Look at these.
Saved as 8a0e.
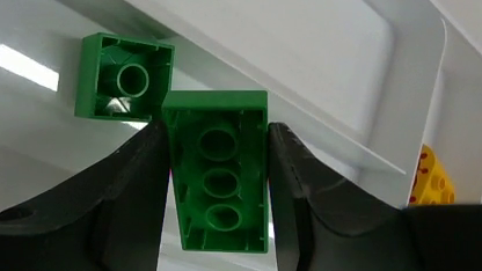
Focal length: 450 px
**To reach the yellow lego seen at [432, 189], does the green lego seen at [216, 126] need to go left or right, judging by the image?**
right

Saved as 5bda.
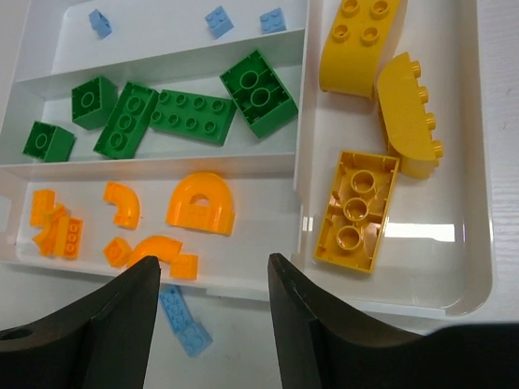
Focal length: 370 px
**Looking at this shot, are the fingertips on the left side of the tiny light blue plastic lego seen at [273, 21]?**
yes

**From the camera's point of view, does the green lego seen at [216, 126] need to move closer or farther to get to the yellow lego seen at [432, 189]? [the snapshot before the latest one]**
farther

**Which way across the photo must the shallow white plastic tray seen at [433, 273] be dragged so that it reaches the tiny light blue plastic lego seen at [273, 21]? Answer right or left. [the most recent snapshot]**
left

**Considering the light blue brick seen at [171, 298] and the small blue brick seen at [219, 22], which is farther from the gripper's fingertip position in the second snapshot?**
the small blue brick

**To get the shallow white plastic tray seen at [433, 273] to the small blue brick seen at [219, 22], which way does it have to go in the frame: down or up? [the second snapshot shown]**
up

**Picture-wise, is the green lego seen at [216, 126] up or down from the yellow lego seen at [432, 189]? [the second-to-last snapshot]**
up

